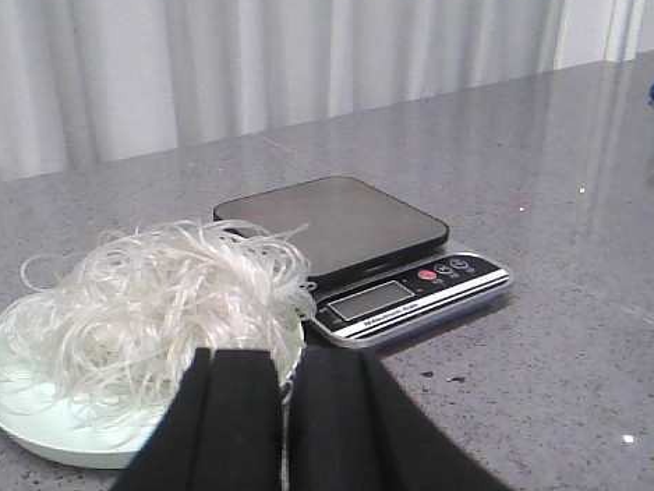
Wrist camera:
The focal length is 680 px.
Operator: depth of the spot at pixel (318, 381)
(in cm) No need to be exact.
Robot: 11 cm
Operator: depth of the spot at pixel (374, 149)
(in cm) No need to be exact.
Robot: 77 cm
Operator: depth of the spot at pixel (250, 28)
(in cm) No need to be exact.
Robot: 79 cm
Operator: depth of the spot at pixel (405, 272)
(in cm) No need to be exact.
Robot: 46 cm
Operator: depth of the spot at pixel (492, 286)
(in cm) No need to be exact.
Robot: 45 cm
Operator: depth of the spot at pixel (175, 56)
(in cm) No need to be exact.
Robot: 76 cm
